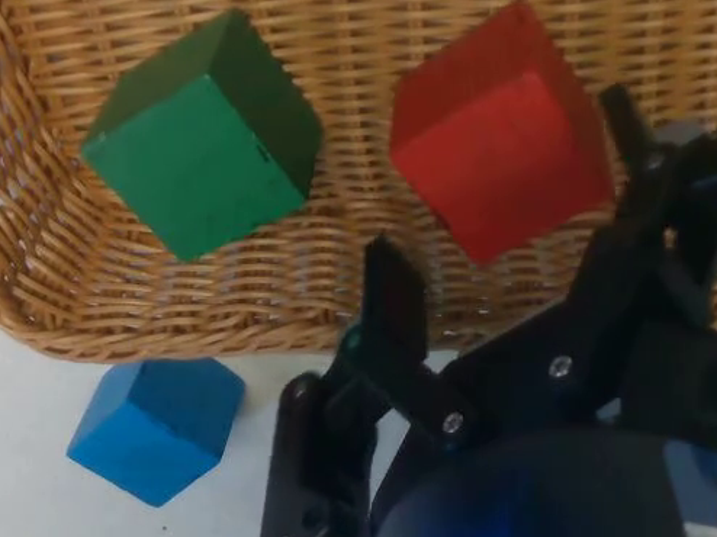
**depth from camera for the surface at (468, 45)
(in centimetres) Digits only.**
27.7

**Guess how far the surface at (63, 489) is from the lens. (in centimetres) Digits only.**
47.5

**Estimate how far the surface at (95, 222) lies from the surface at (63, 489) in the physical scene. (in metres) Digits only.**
0.197

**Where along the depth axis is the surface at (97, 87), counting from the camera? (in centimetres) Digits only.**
31.6

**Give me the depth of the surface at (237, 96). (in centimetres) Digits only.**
26.1

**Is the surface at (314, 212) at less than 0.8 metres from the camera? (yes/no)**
yes

